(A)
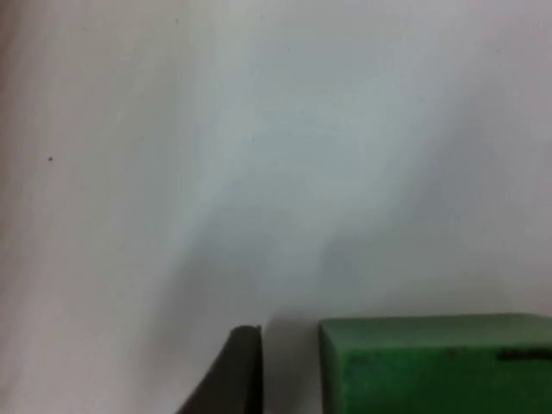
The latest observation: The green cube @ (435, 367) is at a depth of 8 cm.
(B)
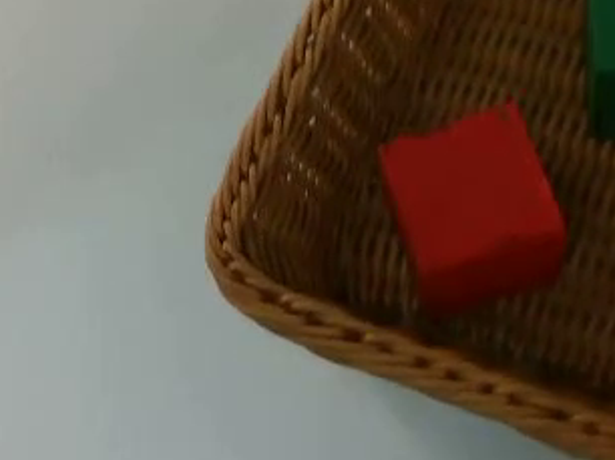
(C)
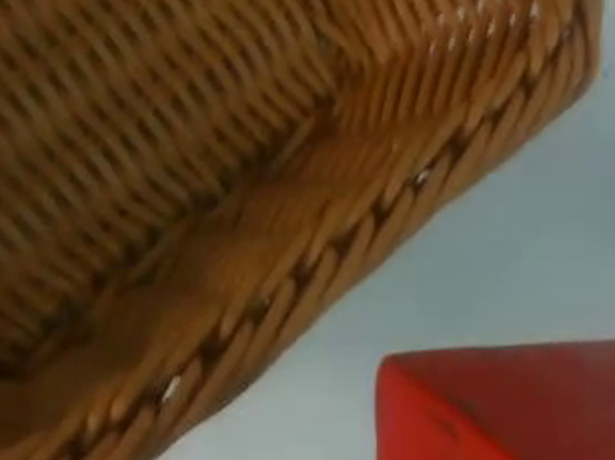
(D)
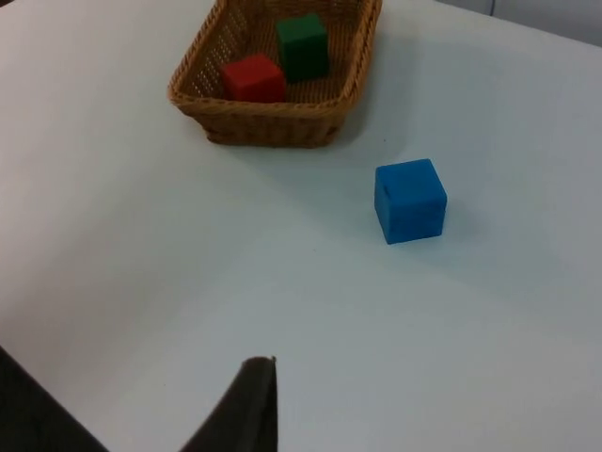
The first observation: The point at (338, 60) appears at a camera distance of 14 cm.
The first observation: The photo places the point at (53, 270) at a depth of 13 cm.
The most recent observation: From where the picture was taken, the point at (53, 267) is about 52 cm away.
